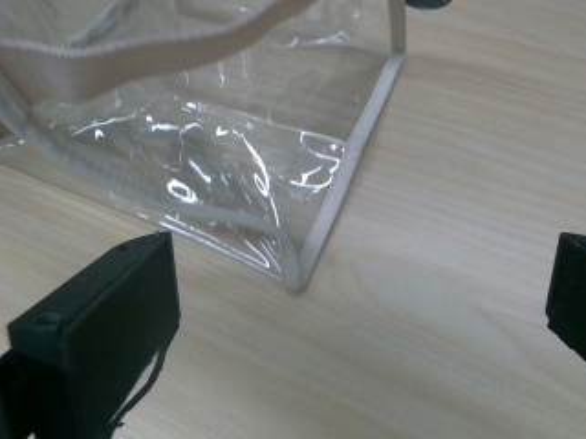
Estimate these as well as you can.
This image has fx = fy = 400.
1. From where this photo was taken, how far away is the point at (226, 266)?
23.3 cm
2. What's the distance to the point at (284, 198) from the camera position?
24.9 cm
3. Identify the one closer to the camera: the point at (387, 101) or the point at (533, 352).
the point at (533, 352)
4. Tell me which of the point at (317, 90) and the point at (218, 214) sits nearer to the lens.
the point at (218, 214)
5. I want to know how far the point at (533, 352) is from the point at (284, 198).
16.1 cm
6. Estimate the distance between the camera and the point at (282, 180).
25.6 cm
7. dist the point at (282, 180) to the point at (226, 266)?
6.5 cm
